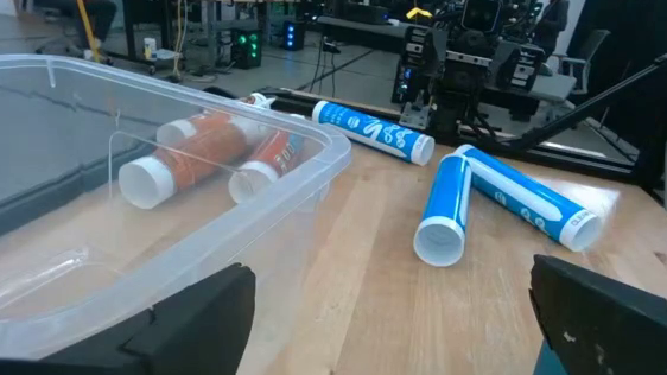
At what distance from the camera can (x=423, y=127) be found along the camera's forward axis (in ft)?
2.380

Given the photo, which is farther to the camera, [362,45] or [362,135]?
[362,45]

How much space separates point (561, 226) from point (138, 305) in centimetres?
43.3

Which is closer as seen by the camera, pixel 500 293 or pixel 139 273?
pixel 139 273

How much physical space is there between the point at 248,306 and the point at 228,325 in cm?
1.2

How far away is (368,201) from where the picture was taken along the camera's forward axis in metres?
0.478

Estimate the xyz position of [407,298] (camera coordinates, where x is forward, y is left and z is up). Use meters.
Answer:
(0.328, -0.065, -0.097)

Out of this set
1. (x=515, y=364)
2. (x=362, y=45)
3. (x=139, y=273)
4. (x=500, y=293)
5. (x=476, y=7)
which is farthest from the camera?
(x=362, y=45)

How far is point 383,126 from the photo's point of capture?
62.4cm

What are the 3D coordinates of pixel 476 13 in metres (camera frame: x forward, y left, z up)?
(0.509, -0.192, 0.232)

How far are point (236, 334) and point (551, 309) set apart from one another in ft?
0.253

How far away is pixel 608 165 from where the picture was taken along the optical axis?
0.676 m

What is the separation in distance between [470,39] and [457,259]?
0.318m

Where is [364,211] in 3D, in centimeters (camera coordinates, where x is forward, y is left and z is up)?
(45.2, -3.8, -2.9)

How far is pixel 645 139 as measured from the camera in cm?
63.5

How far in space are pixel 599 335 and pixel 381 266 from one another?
0.292 metres

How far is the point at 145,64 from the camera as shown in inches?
172.04

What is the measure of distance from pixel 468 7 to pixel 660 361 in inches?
21.20

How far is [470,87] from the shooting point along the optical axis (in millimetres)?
675

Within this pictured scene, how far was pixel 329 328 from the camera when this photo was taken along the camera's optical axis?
0.944 feet

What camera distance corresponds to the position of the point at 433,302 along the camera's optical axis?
326mm

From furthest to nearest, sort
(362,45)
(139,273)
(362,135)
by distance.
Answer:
(362,45), (362,135), (139,273)
